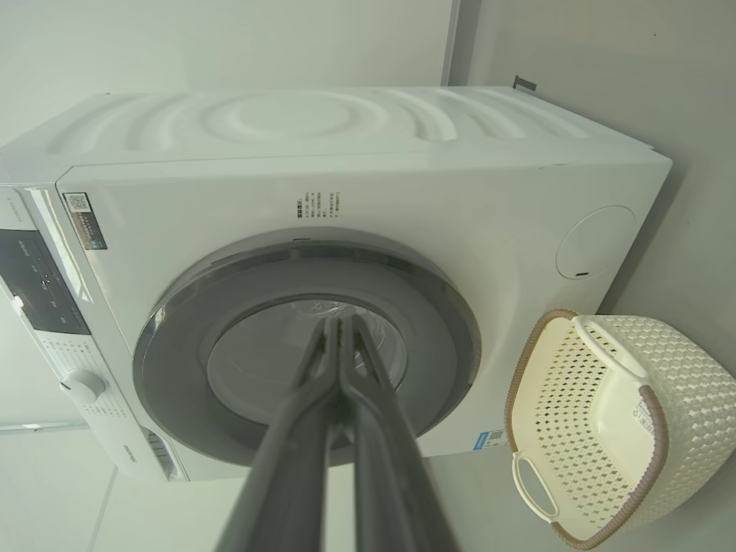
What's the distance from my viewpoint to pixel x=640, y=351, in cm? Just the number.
38.8
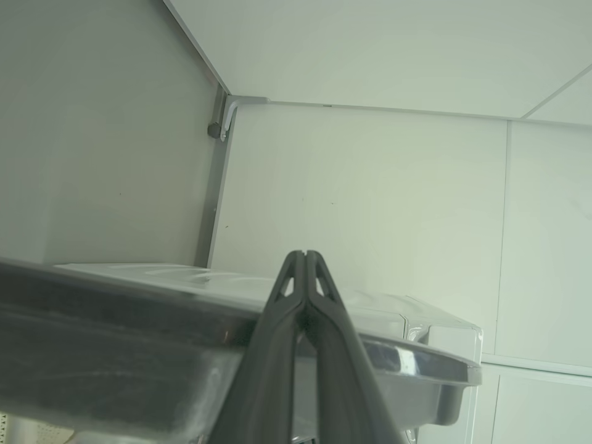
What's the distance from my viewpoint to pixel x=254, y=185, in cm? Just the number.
115.0
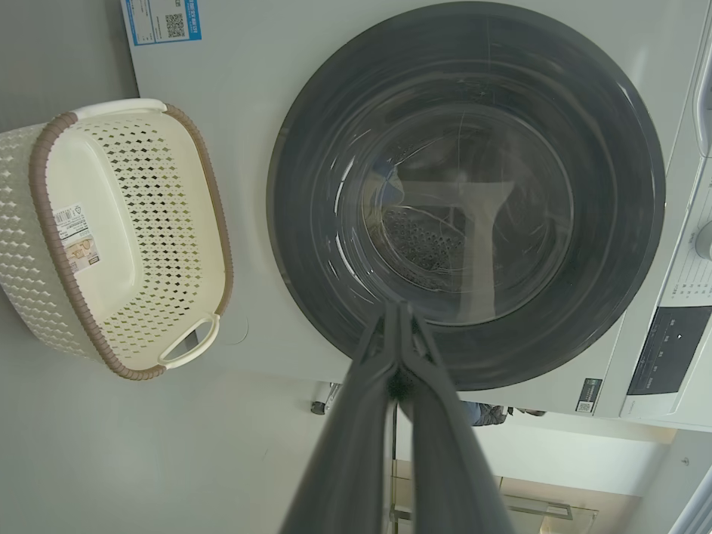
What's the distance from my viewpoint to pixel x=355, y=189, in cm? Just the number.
49.7
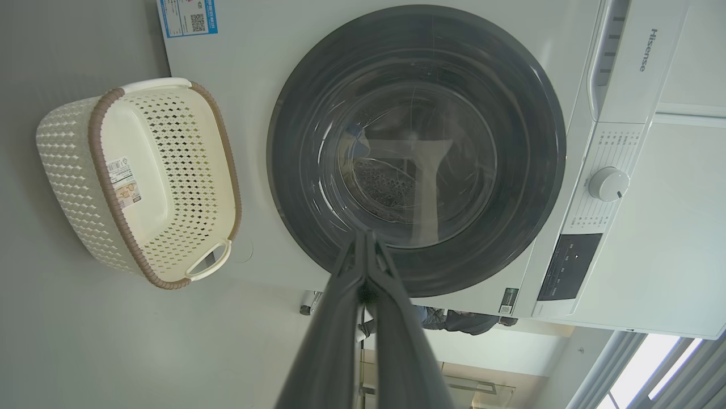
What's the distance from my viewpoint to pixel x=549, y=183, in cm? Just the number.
40.7
